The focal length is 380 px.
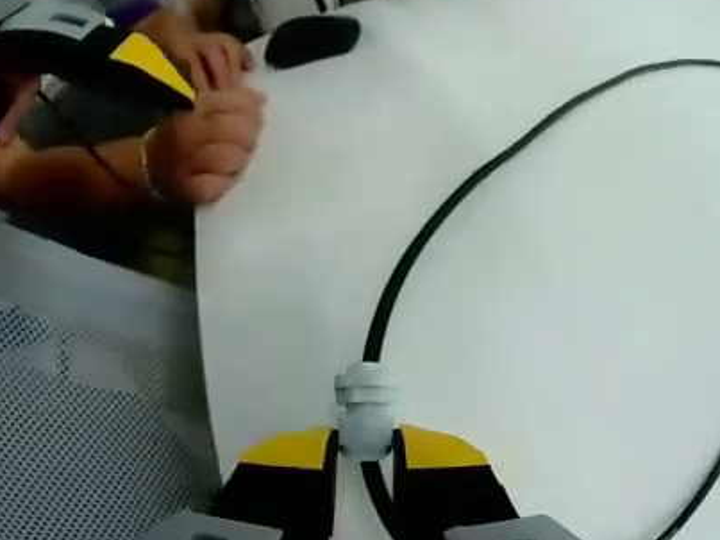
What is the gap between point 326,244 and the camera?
0.727 feet

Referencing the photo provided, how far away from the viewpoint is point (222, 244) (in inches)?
9.45

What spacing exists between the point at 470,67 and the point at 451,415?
268 millimetres

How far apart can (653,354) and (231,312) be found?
0.235 m

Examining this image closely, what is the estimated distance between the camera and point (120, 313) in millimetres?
209

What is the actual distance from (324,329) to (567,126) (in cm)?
21.4

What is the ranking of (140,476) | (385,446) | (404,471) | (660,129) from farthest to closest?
(660,129) → (140,476) → (385,446) → (404,471)

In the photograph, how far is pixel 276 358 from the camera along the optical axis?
0.193 meters

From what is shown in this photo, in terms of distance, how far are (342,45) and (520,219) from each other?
24.6 centimetres

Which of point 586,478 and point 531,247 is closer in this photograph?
point 586,478

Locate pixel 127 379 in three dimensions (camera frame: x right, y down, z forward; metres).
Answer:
(-0.140, 0.069, 0.193)

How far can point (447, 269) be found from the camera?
0.197m

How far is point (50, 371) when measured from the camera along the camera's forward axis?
0.153 metres

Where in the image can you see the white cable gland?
[367, 406]

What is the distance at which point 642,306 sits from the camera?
0.160 metres

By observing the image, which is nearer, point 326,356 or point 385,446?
point 385,446

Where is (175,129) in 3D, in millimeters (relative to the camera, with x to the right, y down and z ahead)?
(-138, -104, 246)

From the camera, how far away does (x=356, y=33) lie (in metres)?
0.318
